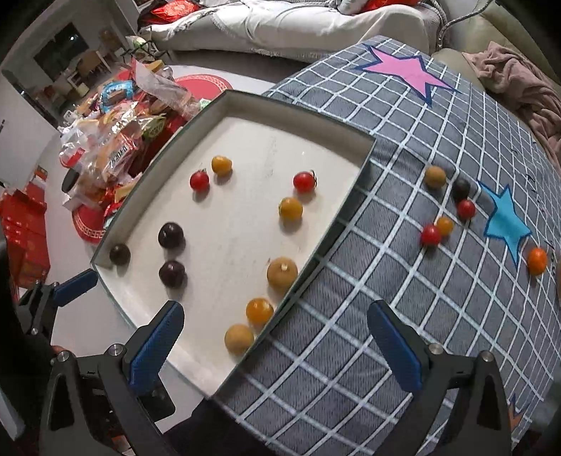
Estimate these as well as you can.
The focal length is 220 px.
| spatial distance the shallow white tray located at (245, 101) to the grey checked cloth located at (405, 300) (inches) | 11.6 |
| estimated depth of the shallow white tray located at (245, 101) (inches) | 9.9 |
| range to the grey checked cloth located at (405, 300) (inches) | 6.8 |
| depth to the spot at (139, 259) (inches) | 8.5 |
